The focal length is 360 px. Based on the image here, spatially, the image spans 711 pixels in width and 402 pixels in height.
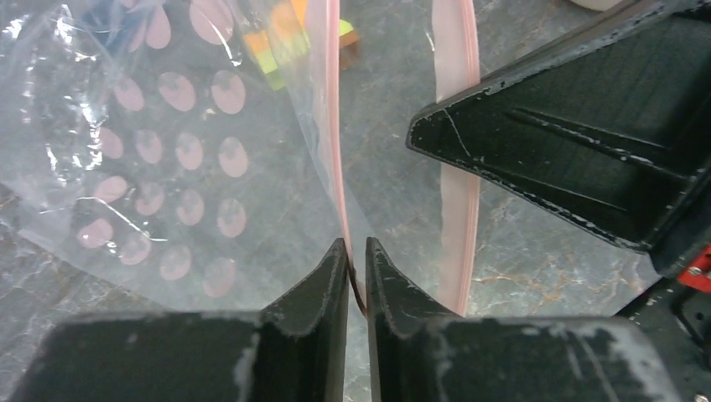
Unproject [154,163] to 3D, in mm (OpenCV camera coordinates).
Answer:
(-172, -32, 301)

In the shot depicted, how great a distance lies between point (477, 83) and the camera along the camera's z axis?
0.120 m

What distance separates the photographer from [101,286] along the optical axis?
0.934ft

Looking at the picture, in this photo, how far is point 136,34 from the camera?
0.317 m

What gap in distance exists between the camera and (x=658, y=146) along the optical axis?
0.098 metres

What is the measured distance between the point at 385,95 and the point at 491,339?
0.302m

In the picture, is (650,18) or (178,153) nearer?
(650,18)

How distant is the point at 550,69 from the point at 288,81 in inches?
9.91

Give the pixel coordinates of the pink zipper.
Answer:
(335, 126)

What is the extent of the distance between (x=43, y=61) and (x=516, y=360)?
1.393 ft

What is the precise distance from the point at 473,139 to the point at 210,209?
240mm

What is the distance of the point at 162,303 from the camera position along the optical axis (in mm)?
284

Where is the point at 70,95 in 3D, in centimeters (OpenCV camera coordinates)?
(-25.0, -9.1, 30.7)

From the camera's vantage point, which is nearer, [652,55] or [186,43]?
[652,55]

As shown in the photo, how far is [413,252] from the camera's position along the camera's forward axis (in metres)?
0.296

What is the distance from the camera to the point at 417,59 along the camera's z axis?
0.321 meters

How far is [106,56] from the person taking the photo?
0.313m

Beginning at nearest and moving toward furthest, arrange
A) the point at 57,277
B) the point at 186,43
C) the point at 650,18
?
the point at 650,18, the point at 57,277, the point at 186,43
